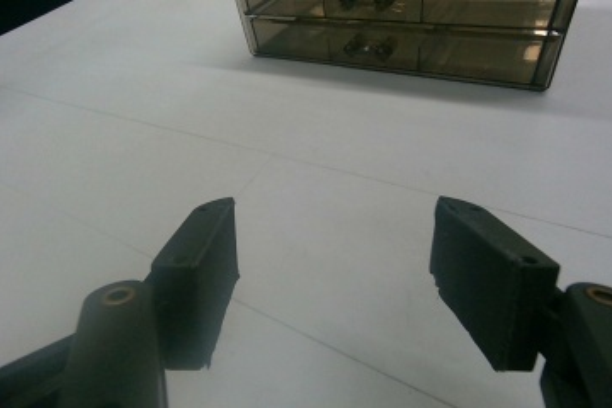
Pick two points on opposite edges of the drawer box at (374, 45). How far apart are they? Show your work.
Actual span ≈ 23.2 cm
Edges: (249, 45), (561, 45)
Span in the image = 561 - 249 = 312 px
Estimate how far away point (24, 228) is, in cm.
22.8
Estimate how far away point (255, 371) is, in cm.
14.4
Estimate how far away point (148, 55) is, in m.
0.385
